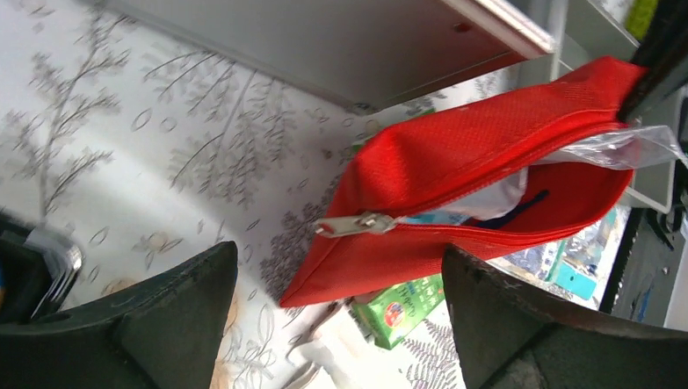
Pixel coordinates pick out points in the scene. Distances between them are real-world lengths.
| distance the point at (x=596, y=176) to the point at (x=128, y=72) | 21.9 cm |
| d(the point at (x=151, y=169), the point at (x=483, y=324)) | 15.5 cm |
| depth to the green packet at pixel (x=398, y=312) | 22.7 cm |
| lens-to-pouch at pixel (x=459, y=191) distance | 10.8 cm |
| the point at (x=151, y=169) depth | 17.5 cm |
